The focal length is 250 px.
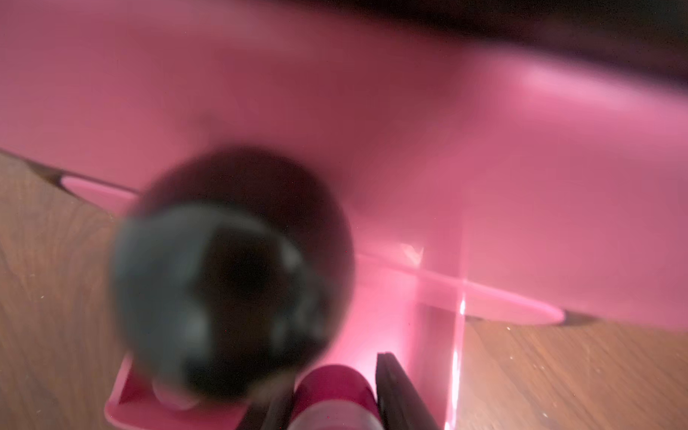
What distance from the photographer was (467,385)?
0.17m

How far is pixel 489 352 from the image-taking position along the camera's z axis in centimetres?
17.2

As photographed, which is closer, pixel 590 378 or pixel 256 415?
pixel 256 415

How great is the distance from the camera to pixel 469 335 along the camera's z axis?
175 millimetres

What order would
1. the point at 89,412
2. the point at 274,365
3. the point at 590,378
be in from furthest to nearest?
the point at 590,378 > the point at 89,412 > the point at 274,365

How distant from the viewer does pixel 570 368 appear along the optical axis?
172 mm

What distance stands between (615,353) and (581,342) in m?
0.02

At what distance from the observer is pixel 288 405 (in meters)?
0.07

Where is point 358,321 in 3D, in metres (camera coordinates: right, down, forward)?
(0.010, 0.068, 0.172)

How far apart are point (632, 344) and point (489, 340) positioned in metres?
0.10

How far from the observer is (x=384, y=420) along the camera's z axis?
7.2cm

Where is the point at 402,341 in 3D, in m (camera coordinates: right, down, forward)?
(0.040, 0.081, 0.172)

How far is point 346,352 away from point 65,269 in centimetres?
20.6

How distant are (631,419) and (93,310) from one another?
14.25 inches

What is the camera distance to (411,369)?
6.54 inches

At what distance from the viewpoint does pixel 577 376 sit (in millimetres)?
170

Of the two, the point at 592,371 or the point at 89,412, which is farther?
the point at 592,371
